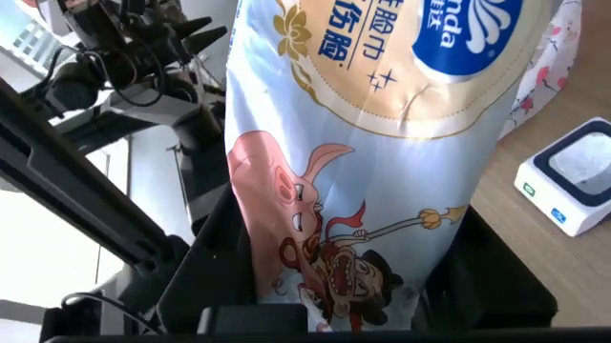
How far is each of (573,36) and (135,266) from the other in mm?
664

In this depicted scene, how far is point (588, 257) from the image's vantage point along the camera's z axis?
0.362 m

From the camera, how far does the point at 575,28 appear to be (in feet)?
1.460

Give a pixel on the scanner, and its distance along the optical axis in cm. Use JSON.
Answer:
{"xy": [573, 176], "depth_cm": 36.8}

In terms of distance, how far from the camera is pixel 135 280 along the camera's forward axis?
0.361 meters

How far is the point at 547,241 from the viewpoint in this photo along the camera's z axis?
1.274ft

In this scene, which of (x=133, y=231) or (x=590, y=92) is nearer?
(x=133, y=231)

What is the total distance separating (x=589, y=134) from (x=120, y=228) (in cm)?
54.2

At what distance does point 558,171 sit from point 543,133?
0.115m

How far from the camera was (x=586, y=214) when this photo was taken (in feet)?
1.131

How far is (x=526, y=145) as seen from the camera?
18.42 inches

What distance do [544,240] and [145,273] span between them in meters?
0.488

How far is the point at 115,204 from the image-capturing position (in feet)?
0.974

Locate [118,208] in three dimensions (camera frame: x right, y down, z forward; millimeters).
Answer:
(-180, 40, 300)

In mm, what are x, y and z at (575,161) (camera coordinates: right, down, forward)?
(325, -6, 374)

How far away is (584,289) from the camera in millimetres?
348

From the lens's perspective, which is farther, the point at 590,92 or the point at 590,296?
the point at 590,92
